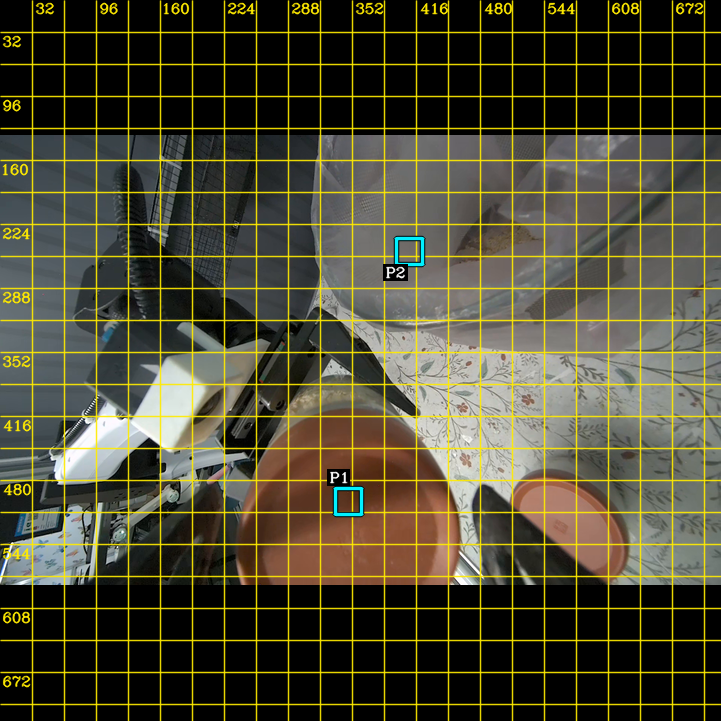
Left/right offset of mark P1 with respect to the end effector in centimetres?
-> left 0.1 centimeters
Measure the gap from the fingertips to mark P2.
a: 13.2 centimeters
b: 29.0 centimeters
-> b
